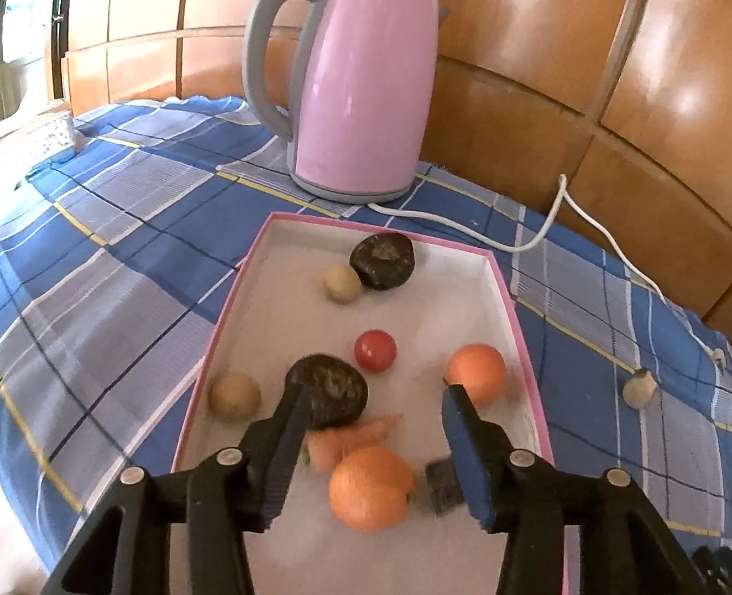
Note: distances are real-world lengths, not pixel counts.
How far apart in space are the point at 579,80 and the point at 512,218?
22.0 cm

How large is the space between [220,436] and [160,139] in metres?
0.469

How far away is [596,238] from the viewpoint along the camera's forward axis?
0.403m

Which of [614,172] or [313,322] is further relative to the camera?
[614,172]

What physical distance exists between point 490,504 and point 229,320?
0.173 metres

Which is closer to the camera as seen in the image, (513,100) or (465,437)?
(465,437)

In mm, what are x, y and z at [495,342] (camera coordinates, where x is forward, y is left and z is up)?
(235, -95, -33)

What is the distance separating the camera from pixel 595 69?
0.938 ft

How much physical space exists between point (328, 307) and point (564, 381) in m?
0.197

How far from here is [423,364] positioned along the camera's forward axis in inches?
8.59

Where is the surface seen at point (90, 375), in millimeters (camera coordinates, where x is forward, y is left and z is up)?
(162, 180, -49)

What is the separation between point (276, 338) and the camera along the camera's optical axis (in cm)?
21.2

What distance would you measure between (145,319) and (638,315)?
51.4 cm

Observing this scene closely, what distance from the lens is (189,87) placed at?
55.9cm

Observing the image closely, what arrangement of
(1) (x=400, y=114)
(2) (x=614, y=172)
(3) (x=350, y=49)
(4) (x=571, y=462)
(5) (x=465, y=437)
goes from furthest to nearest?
1. (2) (x=614, y=172)
2. (1) (x=400, y=114)
3. (3) (x=350, y=49)
4. (4) (x=571, y=462)
5. (5) (x=465, y=437)

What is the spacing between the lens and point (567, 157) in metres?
0.379

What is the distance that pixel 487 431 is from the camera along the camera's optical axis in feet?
0.271

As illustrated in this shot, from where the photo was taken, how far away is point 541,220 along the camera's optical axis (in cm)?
40.9

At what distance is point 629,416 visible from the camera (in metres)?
0.225

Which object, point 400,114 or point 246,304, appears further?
point 400,114

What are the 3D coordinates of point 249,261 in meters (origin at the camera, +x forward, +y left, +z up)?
(0.222, 0.080, 0.024)

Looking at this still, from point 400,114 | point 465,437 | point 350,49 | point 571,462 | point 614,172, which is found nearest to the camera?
point 465,437

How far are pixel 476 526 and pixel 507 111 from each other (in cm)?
46.3
